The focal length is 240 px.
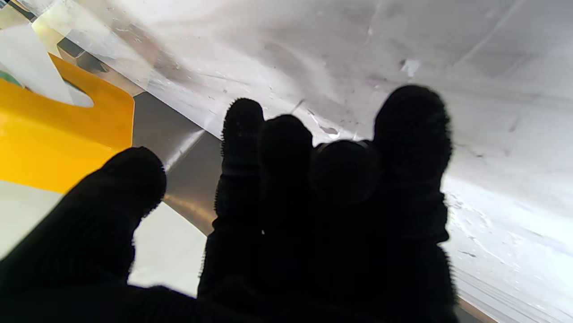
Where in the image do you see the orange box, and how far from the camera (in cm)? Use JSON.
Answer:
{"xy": [58, 135], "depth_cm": 17.1}

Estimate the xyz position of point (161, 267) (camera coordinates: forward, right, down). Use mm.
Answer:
(486, -245, 203)

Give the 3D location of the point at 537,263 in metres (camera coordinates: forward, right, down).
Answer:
(0.147, 0.156, 0.060)

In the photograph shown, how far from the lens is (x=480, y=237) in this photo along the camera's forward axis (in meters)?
0.166

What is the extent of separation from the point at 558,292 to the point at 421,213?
196 millimetres

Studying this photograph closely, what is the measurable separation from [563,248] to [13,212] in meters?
0.839

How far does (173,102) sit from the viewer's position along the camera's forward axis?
50.9 centimetres

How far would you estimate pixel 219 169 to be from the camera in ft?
1.788

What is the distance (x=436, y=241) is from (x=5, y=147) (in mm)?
261

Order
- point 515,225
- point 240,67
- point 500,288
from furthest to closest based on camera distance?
point 500,288, point 240,67, point 515,225

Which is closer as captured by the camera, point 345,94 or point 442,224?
point 442,224

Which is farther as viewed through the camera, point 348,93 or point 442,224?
point 348,93

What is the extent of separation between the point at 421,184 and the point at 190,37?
179 mm

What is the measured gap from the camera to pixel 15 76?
16.8cm

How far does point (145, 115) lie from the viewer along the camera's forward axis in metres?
0.605

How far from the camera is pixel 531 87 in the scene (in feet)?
0.215

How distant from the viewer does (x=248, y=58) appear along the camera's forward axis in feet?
0.485

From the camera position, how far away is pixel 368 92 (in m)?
0.109
